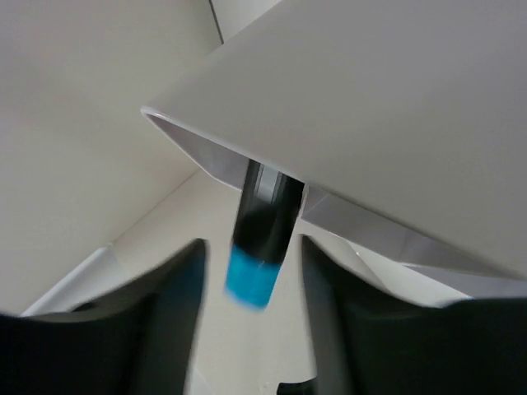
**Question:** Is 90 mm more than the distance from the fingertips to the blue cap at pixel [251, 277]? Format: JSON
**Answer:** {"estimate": true}

